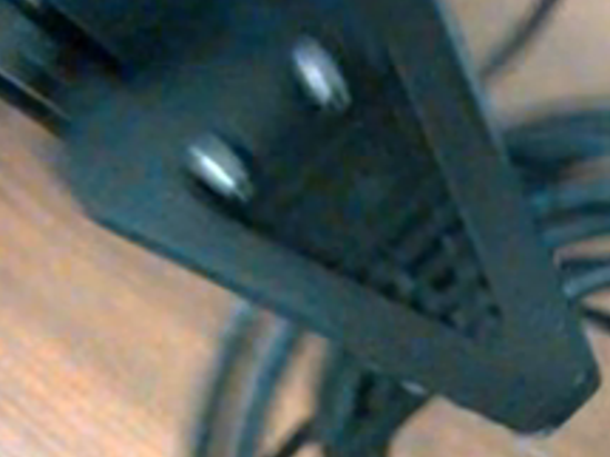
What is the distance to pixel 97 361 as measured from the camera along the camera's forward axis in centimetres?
48.6

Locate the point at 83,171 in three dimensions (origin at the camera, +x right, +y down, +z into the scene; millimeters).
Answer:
(-30, -8, 144)

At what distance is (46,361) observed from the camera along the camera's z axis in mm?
496

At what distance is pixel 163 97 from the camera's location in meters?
0.144

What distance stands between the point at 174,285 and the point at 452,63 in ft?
1.250

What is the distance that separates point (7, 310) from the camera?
525 millimetres

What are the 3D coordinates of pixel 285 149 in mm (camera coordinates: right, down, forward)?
(-2, -12, 141)

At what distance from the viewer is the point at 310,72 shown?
14.1 centimetres

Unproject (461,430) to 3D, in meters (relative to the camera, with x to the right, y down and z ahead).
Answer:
(0.069, 0.089, 0.399)

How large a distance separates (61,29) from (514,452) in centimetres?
29.4

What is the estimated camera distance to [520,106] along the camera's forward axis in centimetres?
51.2

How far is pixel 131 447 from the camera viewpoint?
17.64 inches

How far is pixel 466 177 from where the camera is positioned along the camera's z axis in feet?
0.437

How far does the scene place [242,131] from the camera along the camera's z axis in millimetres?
142
